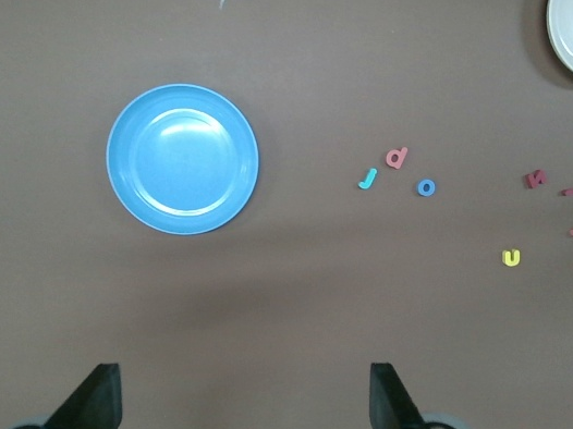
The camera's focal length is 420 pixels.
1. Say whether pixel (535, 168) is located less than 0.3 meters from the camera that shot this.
No.
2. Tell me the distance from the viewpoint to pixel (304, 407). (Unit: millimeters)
Close to 655 millimeters.
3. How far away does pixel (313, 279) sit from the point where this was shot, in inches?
I'd say 24.5 inches.
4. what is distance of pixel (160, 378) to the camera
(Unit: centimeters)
Looks like 62.1 centimeters.
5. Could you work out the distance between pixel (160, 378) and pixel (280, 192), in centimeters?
Estimated: 32.9 centimeters.
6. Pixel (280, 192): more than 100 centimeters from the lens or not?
No.
